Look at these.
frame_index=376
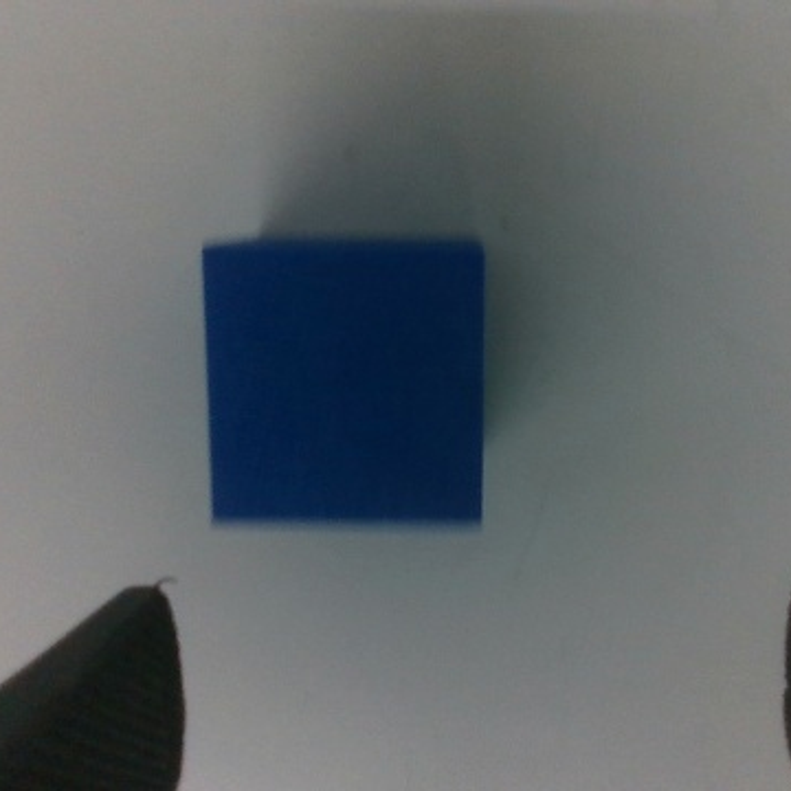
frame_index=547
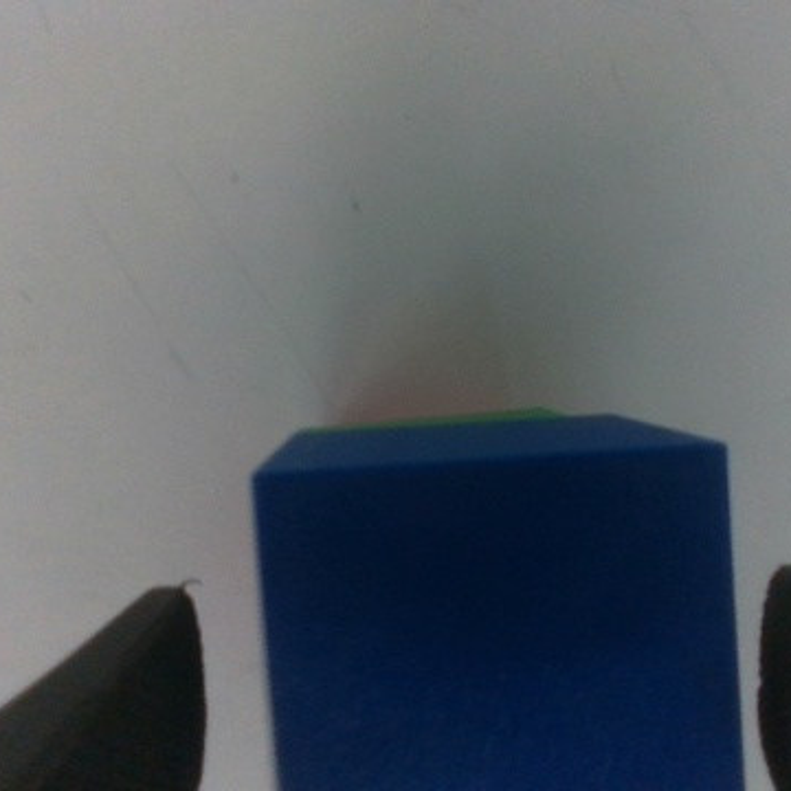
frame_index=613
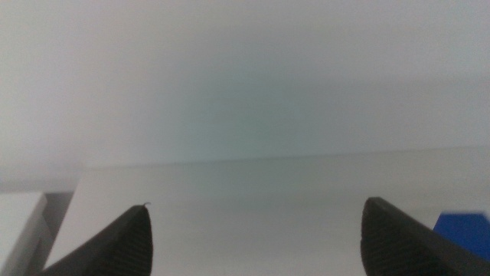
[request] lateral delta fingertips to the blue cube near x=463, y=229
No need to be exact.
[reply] right 9 inches
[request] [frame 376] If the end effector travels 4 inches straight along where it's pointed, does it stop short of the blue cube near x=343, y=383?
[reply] no
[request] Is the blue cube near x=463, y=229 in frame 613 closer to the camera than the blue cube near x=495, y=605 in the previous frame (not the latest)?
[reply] no
